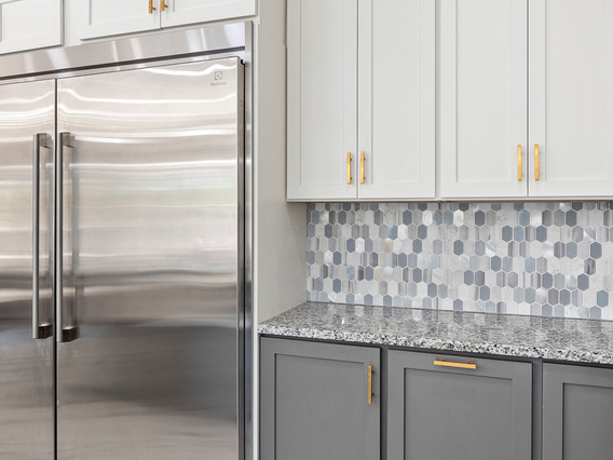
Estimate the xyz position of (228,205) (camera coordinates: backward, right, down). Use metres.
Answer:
(-2.10, -0.28, -0.09)

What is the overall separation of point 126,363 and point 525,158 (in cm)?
163

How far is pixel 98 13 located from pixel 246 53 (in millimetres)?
745

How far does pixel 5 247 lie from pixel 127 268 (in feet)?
2.01

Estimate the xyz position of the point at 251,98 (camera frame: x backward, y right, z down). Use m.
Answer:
(-2.13, -0.20, -0.47)

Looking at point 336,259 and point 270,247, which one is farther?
point 336,259

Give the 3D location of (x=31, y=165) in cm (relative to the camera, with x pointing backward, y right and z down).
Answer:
(-233, -113, -26)

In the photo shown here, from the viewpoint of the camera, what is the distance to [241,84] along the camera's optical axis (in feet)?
6.86

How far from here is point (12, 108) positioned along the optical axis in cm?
237

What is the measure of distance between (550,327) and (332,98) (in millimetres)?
1160

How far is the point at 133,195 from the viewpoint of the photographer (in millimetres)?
2191

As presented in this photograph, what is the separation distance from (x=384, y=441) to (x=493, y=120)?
1186 mm

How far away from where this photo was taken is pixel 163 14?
229 cm

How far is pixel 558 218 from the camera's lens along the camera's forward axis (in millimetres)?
2455

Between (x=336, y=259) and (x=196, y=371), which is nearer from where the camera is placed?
(x=196, y=371)

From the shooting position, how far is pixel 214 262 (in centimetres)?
212

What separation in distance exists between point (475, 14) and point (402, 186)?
67 cm

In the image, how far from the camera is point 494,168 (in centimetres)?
222

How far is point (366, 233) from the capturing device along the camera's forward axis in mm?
2661

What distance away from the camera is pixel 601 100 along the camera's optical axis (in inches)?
83.2
